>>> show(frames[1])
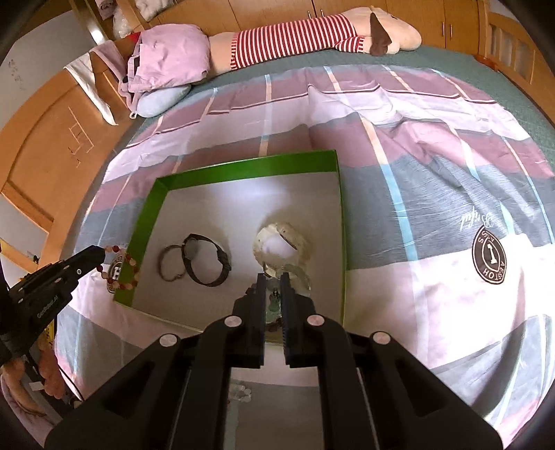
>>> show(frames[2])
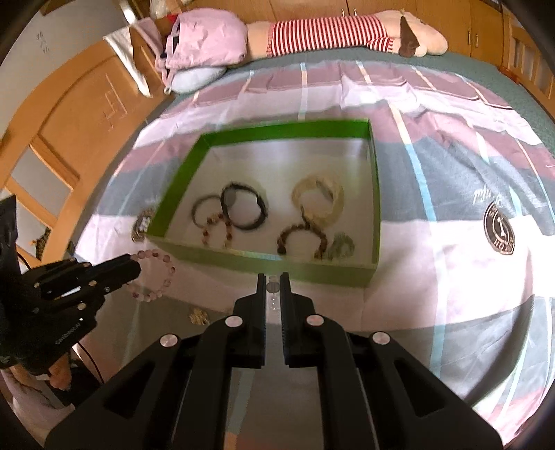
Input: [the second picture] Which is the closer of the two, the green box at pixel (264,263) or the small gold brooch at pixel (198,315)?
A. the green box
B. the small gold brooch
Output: A. the green box
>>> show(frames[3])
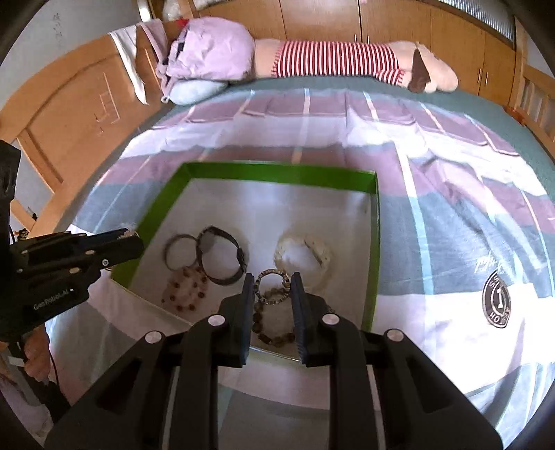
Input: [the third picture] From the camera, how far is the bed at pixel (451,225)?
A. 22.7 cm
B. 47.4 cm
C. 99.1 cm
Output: A. 22.7 cm
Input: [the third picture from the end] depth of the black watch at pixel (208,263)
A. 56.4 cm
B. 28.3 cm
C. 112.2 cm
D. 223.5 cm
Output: B. 28.3 cm
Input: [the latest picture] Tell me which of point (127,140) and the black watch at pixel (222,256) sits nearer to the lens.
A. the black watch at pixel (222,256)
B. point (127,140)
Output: A. the black watch at pixel (222,256)
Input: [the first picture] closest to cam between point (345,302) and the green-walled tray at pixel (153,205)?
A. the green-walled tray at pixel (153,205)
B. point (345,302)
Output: B. point (345,302)
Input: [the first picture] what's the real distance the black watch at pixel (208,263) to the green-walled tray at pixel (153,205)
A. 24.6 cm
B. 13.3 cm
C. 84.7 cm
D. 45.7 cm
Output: B. 13.3 cm
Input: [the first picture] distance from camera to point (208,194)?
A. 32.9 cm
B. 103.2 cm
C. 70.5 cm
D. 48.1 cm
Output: A. 32.9 cm
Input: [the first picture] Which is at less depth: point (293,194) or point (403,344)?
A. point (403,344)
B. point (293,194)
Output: A. point (403,344)
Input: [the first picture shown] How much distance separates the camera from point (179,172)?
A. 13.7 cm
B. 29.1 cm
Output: B. 29.1 cm
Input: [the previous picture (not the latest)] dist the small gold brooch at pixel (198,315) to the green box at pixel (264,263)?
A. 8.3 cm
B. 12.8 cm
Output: B. 12.8 cm
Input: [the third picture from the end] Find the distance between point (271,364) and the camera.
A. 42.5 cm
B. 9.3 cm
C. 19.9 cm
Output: C. 19.9 cm
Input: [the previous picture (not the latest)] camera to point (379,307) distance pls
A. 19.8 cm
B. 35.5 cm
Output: A. 19.8 cm
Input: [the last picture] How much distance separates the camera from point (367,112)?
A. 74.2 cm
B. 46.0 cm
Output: B. 46.0 cm
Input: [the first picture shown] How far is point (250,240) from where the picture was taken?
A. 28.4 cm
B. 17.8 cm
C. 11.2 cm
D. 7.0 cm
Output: A. 28.4 cm
